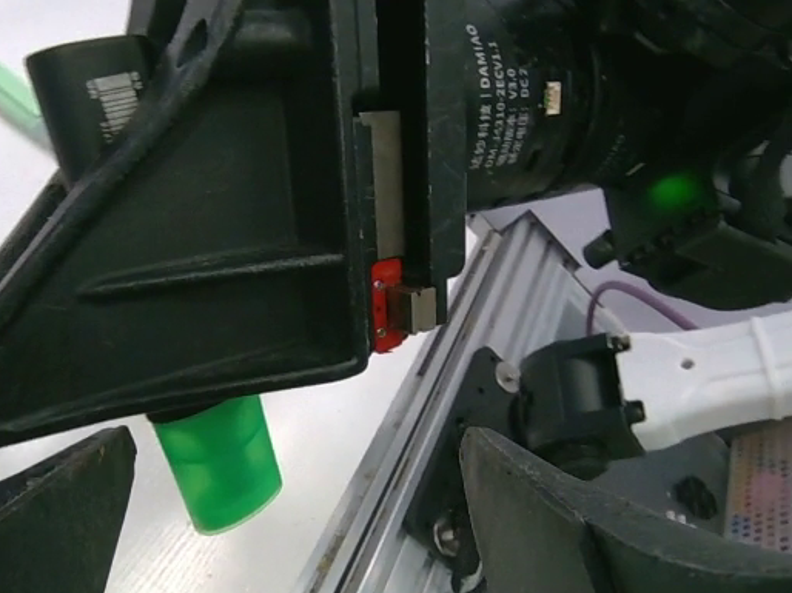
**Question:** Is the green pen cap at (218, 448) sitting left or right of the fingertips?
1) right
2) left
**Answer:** 2)

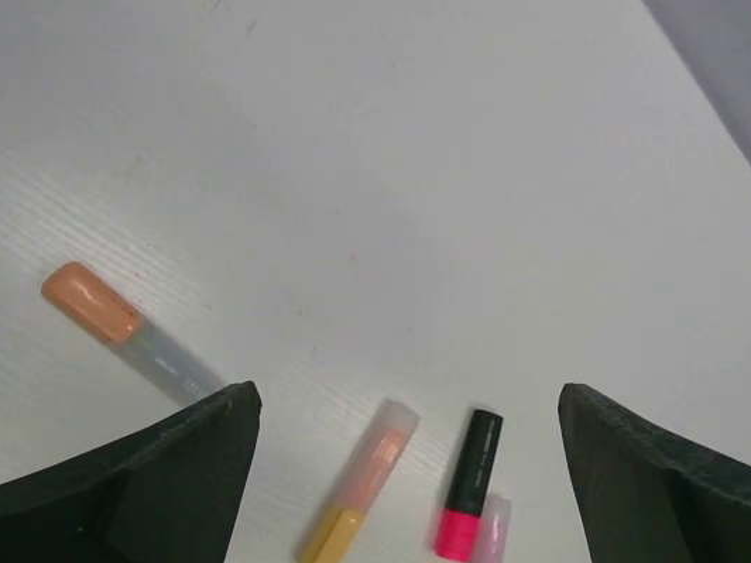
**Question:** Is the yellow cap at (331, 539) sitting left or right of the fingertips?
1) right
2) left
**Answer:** 2)

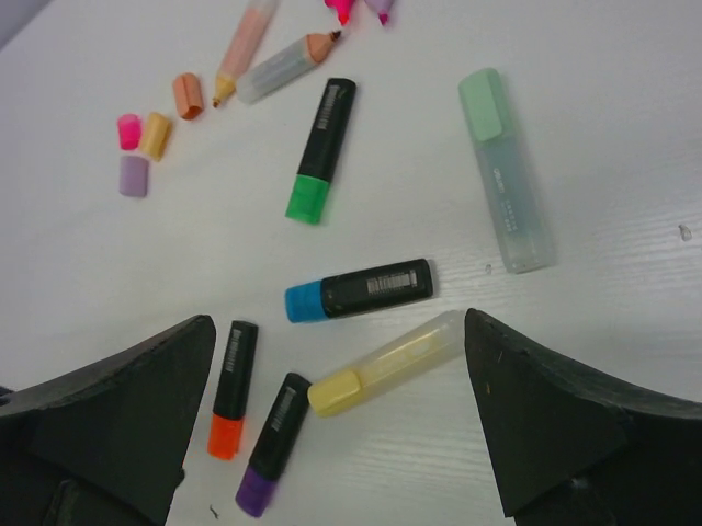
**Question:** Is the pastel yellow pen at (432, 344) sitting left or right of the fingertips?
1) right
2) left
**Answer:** 1)

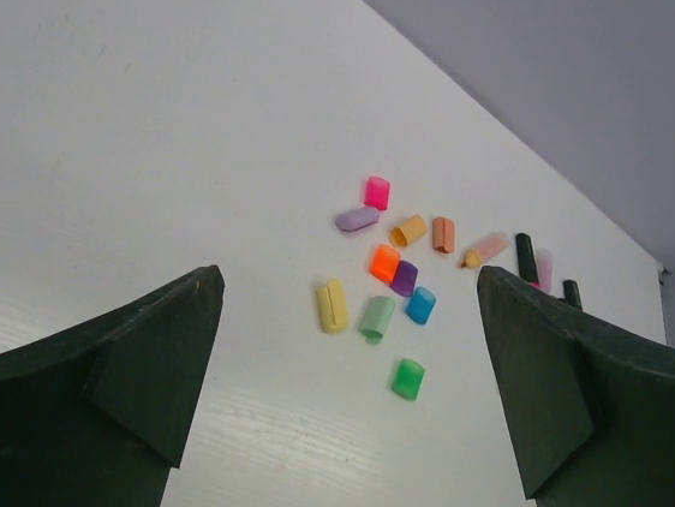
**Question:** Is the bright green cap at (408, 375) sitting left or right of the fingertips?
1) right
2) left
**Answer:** 1)

